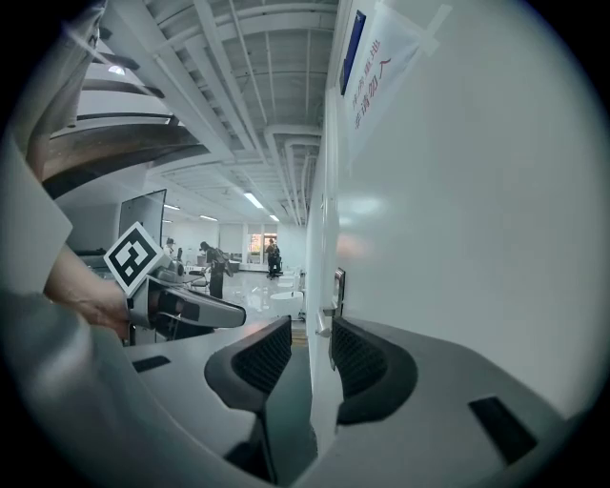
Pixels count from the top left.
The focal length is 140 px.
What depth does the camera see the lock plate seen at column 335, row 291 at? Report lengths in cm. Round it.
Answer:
Around 41 cm.
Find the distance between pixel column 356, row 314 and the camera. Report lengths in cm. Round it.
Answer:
Roughly 27 cm from the viewpoint.
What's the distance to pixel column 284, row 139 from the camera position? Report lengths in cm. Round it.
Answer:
I'd estimate 121 cm.
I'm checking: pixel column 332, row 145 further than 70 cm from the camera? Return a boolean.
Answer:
false
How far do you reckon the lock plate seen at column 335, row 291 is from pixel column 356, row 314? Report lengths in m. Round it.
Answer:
0.14 m or so.
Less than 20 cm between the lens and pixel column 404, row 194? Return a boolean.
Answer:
true
